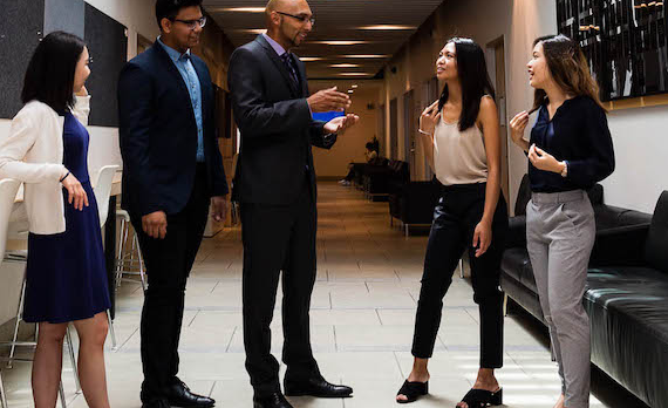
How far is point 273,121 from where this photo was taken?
8.09ft

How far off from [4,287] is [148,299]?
1.75 meters

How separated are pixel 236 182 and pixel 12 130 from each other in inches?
34.2

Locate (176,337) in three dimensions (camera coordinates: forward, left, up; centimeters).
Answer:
(276, 66, -56)

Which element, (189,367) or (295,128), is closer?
(295,128)

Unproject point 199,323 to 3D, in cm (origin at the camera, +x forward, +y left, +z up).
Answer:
(438, 89, -79)

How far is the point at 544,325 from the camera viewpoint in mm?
4357

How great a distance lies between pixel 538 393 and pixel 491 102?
1.36 metres

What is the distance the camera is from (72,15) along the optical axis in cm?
513

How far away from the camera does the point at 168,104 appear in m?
2.54

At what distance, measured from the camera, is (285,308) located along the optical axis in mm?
2894

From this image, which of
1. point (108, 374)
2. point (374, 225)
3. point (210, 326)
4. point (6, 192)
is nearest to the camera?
point (6, 192)

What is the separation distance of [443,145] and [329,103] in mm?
618

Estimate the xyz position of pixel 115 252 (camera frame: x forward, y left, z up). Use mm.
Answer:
(4864, 1623, -361)

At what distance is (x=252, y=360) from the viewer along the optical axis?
8.70ft

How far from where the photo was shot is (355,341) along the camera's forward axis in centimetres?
396

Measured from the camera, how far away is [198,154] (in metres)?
2.68

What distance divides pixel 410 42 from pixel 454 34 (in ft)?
14.6

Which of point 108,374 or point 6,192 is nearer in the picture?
point 6,192

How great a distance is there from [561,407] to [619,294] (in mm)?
561

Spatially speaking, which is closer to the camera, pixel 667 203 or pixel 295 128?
pixel 295 128

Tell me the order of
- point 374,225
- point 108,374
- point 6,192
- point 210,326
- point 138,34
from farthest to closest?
point 374,225 > point 138,34 > point 210,326 > point 108,374 > point 6,192

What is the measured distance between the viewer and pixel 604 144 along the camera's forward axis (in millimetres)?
2426
